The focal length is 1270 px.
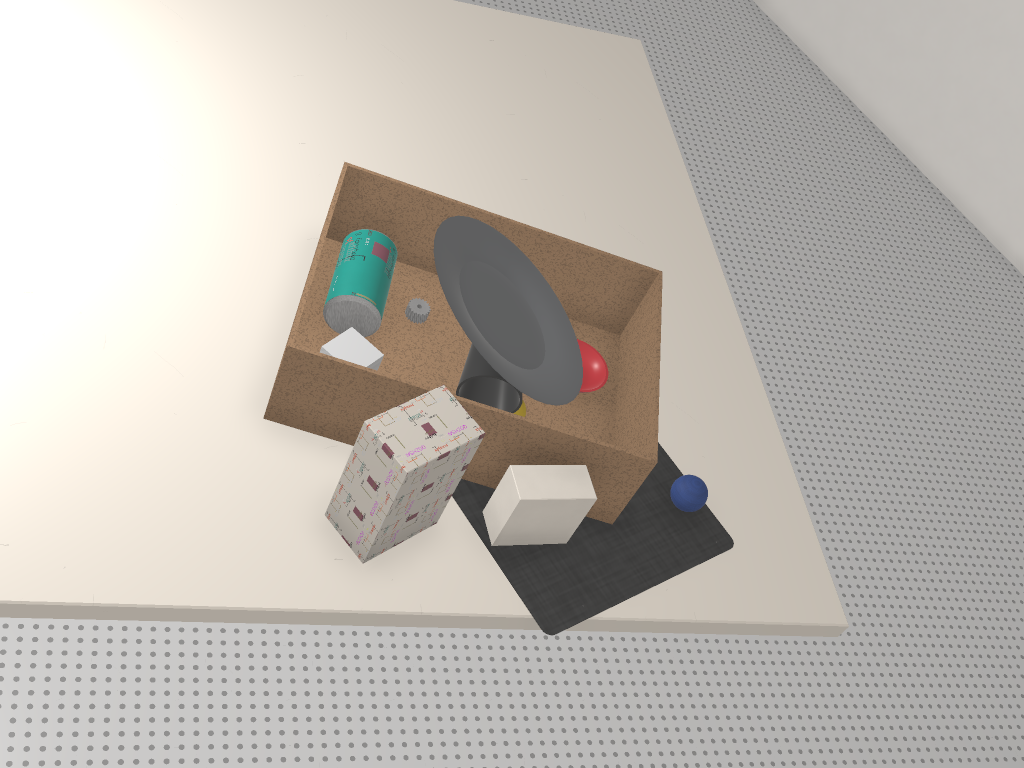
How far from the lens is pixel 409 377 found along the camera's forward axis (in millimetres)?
1443

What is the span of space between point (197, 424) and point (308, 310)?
0.214 metres

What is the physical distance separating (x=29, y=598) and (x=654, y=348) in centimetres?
71.2

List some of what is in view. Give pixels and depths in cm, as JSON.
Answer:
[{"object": "box", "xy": [539, 504], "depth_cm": 129.1}, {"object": "can", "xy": [361, 282], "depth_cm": 141.8}]

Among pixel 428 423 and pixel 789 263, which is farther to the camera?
pixel 789 263

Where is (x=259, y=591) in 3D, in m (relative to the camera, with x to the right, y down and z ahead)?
(-0.241, 0.198, 1.211)

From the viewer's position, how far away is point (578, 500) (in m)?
1.304

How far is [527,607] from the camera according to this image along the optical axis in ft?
4.278

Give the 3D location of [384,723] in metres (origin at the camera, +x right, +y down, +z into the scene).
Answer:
(-0.196, 0.523, 1.954)

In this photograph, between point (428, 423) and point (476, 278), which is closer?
point (428, 423)

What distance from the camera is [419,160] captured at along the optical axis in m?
1.699

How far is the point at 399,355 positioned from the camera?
4.788ft

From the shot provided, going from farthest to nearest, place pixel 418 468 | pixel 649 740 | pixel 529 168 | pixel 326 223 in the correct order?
pixel 649 740, pixel 529 168, pixel 326 223, pixel 418 468

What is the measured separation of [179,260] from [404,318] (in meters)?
0.265

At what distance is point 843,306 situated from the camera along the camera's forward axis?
3.041 m

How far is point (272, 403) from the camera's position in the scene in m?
1.320

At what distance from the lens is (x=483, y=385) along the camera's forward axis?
142.9 centimetres

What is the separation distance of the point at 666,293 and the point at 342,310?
0.491 metres
